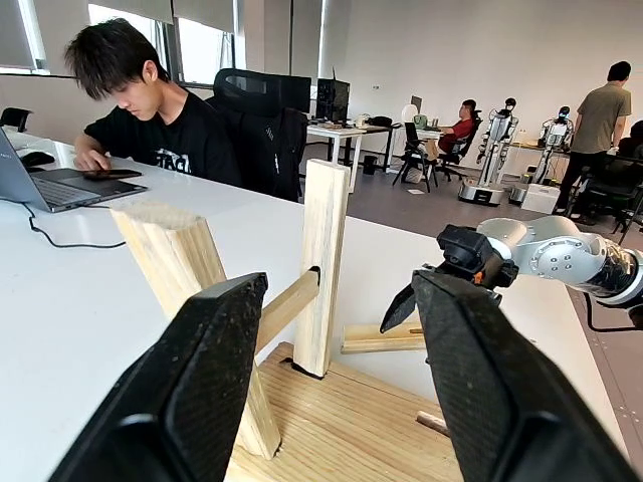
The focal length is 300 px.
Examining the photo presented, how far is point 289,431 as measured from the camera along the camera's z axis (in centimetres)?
26.3

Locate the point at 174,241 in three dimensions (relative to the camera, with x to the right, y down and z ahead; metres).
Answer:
(-0.062, -0.008, 0.121)

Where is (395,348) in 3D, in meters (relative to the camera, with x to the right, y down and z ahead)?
(0.081, 0.110, 0.376)

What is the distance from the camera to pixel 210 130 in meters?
0.95

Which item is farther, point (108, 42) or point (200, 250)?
point (108, 42)

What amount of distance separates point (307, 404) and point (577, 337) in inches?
16.97

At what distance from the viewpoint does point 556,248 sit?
0.32 m

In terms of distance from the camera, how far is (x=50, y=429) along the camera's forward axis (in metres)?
0.26

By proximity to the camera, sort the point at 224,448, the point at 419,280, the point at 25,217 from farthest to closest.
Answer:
the point at 25,217, the point at 419,280, the point at 224,448

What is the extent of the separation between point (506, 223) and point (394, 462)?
0.914ft

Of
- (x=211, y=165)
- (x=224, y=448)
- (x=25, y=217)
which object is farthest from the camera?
(x=211, y=165)

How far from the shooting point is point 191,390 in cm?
5.6

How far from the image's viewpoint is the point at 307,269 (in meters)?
0.28

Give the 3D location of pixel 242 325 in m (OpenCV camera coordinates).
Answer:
(-0.023, 0.018, 0.082)

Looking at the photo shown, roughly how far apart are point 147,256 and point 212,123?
3.195 ft

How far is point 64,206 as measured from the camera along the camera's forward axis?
2.149 feet

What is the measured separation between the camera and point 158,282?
0.14m

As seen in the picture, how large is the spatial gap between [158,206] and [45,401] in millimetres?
294

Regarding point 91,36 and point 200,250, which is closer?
point 200,250

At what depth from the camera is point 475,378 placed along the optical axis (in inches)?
2.42

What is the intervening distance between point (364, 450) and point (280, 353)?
13.0 cm

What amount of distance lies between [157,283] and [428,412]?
0.26 m

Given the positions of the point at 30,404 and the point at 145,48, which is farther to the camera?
the point at 145,48
